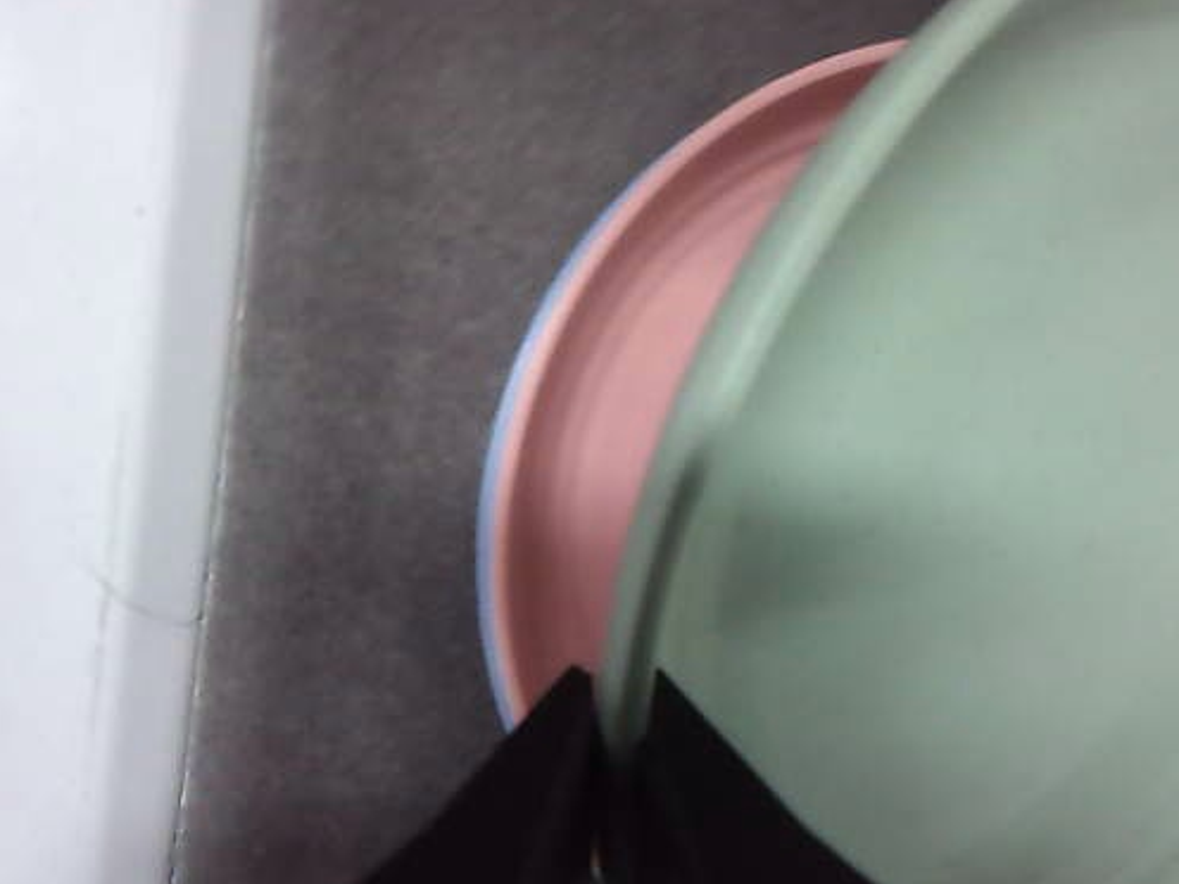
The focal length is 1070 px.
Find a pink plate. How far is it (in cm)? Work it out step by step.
Position in the image: (602, 360)
Edge pixels: (486, 652), (764, 87)
Apparent size = sqrt((764 - 486)**2 + (652 - 87)**2) = 630 px
Physical size ~ 12.0 cm
Distance = focal length * physical size / apparent size = 1070 * 12.0 / 630 = 20.4 cm
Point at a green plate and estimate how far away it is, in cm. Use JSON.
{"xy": [987, 554], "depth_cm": 15.7}
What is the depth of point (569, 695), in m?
0.112
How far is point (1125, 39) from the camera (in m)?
0.132
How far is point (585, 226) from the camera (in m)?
0.230
